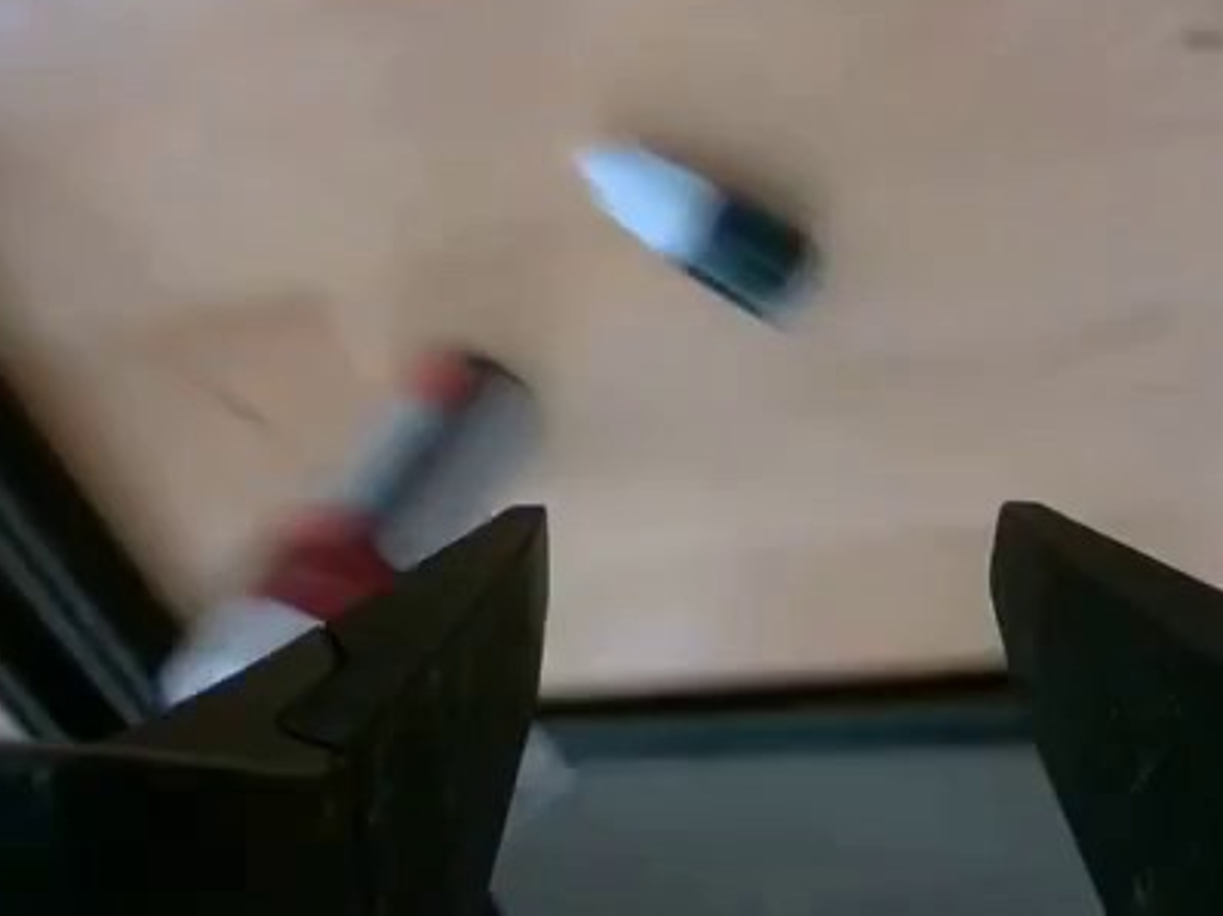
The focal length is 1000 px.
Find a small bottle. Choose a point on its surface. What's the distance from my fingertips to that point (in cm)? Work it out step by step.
Where the fingertips would meet: at (741, 548), depth ~ 11.0 cm
Small bottle: at (717, 235), depth ~ 19.2 cm
Ahead = object depth - fingertip depth = 19.2 - 11.0 = 8.2 cm
Right of the fingertips ~ 0.3 cm
Down from the fingertips ~ -4.6 cm
Straight-line distance = sqrt(ahead**2 + right**2 + down**2) = sqrt(8.2**2 + 0.3**2 + (-4.6)**2) = 9.4 cm
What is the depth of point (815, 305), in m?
0.215
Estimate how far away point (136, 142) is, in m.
0.235
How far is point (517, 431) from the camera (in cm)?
23.2
